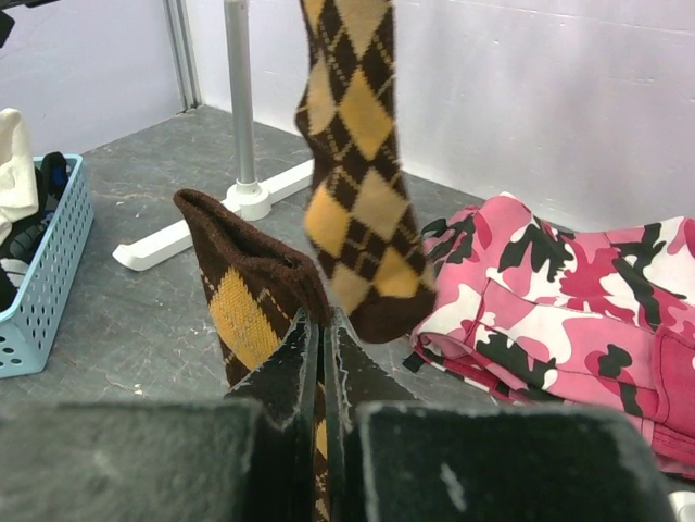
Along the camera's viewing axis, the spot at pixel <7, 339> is 37.5 cm out.
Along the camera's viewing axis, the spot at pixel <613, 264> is 50.4 cm out.
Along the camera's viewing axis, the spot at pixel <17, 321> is 37.1 cm out.
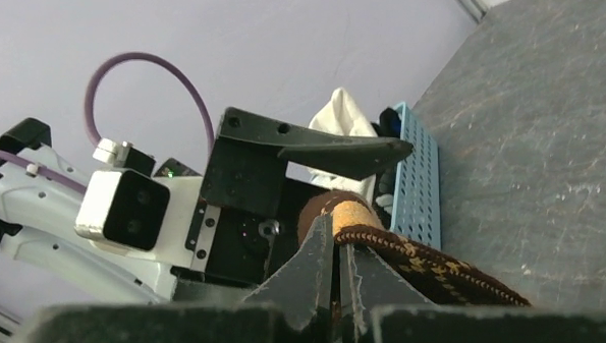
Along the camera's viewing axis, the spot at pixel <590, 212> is 34.0 cm out.
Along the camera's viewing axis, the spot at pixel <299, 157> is 25.7 cm out.
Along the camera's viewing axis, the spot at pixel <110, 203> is 24.6 cm out.
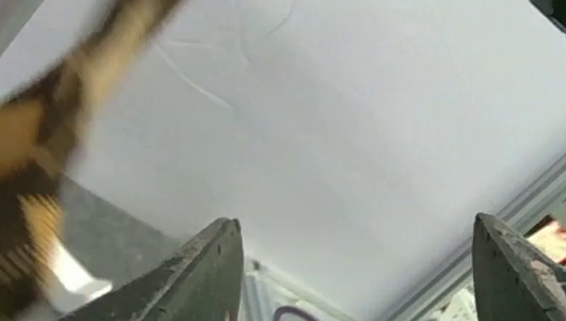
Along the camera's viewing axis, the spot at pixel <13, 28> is 45.5 cm out.
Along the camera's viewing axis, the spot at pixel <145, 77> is 61.6 cm out.
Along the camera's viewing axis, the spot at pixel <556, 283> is 9.4 cm out.
